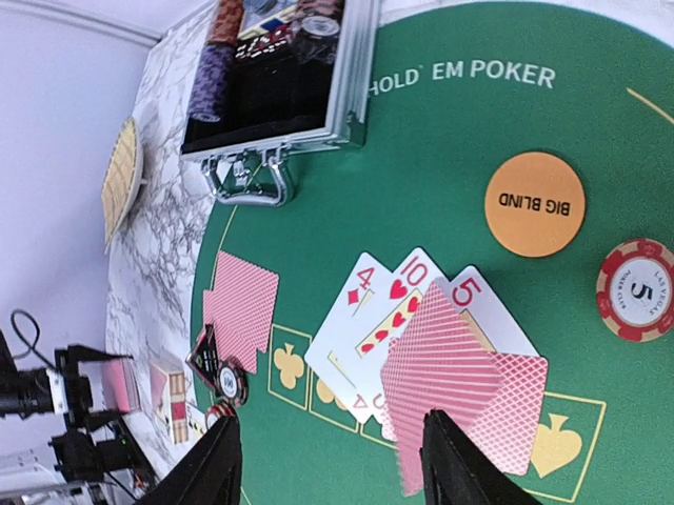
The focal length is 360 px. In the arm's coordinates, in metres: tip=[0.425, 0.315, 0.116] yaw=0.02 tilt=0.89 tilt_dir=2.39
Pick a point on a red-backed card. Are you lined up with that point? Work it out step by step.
Red-backed card: pixel (438, 367)
Where the gripper would land if it went straight down: (462, 369)
Error right in the image ≈ -0.014 m
Error up in the image ≈ 0.000 m
Image right, in the arm's axes = (cos(yaw), sin(yaw)) = (cos(0.02), sin(0.02)) = (1.000, 0.020)
Image up, in the arm's axes = (-sin(yaw), cos(yaw)) = (-0.020, 1.000)
Move = error right × image right + error up × image up = -0.014 × (1.000, 0.020) + 0.000 × (-0.020, 1.000) = (-0.014, 0.000) m
Goal = tip + move = (0.425, 0.315) + (-0.014, 0.000) = (0.411, 0.315) m
Distance to move = √((-0.014)² + 0.000²) = 0.014 m
Lined up (within 0.02 m)? 0.014 < 0.02, so yes
